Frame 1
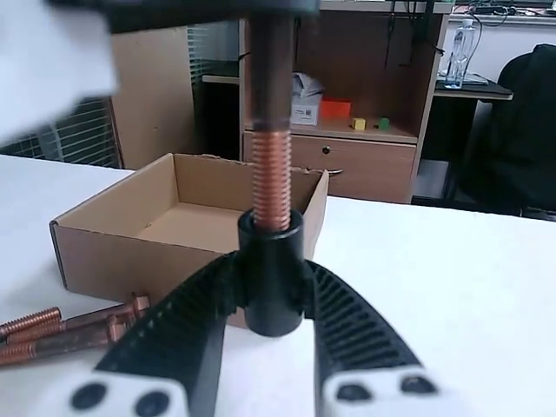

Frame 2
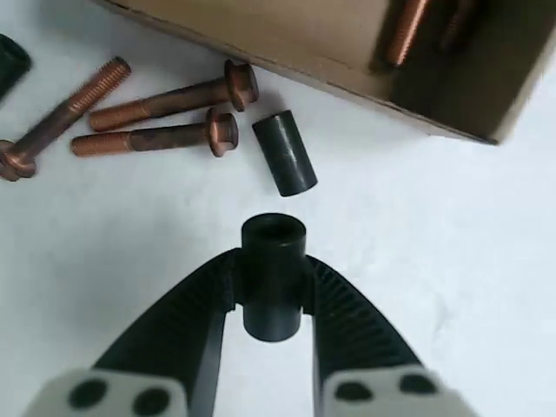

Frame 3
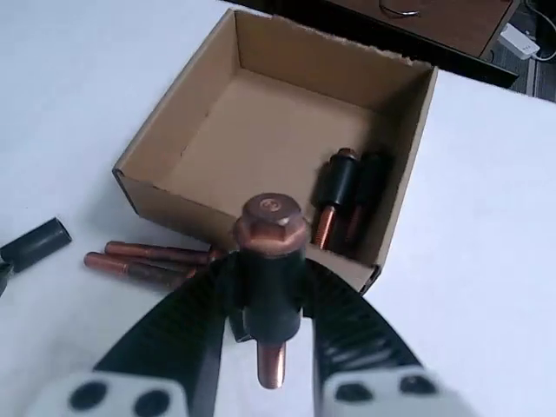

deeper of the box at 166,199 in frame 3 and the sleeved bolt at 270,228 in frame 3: the box
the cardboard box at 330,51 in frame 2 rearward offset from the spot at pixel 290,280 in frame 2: 0.1 ft
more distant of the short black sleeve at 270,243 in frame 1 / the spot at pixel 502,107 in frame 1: the spot at pixel 502,107 in frame 1
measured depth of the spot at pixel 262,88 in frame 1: 0.3 ft
